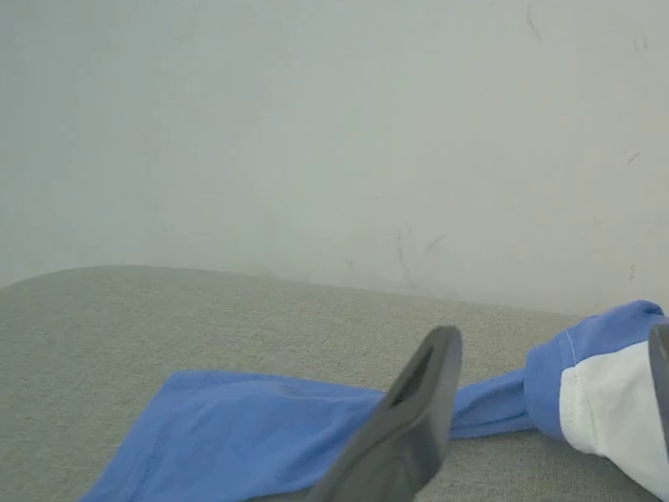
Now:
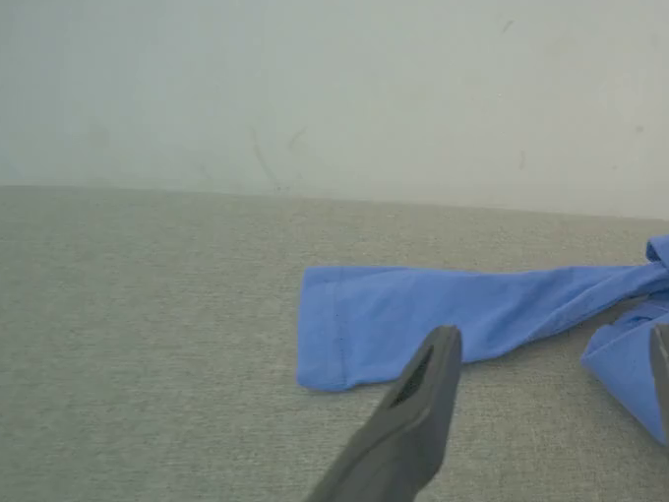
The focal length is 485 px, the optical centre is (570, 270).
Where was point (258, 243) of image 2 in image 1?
[412, 345]
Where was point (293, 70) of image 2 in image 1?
[442, 186]
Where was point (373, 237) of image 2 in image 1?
[510, 346]
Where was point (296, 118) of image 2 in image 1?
[437, 226]
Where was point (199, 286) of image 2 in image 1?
[368, 385]
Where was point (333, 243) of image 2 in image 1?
[476, 350]
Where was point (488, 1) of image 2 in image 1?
[617, 135]
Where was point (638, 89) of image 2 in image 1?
out of view
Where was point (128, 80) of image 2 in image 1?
[305, 186]
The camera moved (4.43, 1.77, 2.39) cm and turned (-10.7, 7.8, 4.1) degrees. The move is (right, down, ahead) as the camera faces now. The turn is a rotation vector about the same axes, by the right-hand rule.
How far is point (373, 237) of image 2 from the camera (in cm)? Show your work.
In image 1: (510, 346)
Lens distortion: small
Without the rotation = (510, 346) rotated by (10.7, -7.8, -4.1) degrees = (445, 262)
Parallax in x = 445 − 373 = 72 px
Pixels from centre = 445 − 570 = -125 px
Depth = (focal length × move right − pixels from centre × move ahead) ÷ parallax = (485 × 4.43 − (-125) × 2.39) ÷ 72 = (2148.55 − (-298.75)) ÷ 72 = 2447.3 ÷ 72 = 34.0 cm
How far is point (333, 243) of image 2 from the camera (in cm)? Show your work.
In image 1: (476, 350)
Lens distortion: small
Without the rotation = (476, 350) rotated by (10.7, -7.8, -4.1) degrees = (410, 269)
Parallax in x = 410 − 333 = 77 px
Pixels from centre = 410 − 570 = -160 px
Depth = (focal length × move right − pixels from centre × move ahead) ÷ parallax = (485 × 4.43 − (-160) × 2.39) ÷ 77 = (2148.55 − (-382.4)) ÷ 77 = 2530.95 ÷ 77 = 32.9 cm
